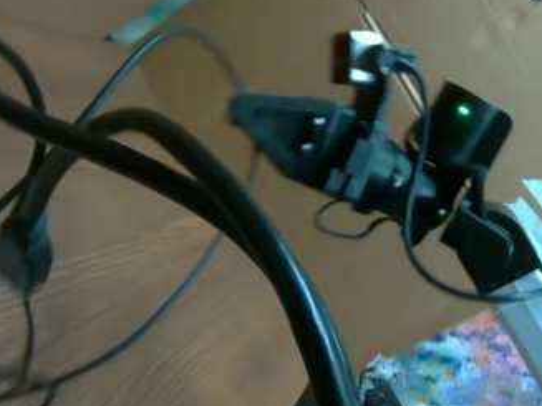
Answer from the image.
Question: Distance of the surface at (343, 264) from the lens, in cm?
Answer: 106.9

Question: Which sits in front relative to the camera, the surface at (415, 193) or the surface at (435, 80)?
Answer: surface at (415, 193)

Question: Estimate the depth separation of the surface at (332, 307) relative to the surface at (126, 274). In cm, please.
Answer: 31.9

Question: Give the depth of the surface at (101, 357) relative to the camera. In cm, please.
Answer: 66.0

Question: Measure how far the surface at (126, 274) and the surface at (332, 307) are from each other. In cm, please.
Answer: 46.6

Question: What distance separates the surface at (479, 128) from the camera, in cm?
Answer: 42.2

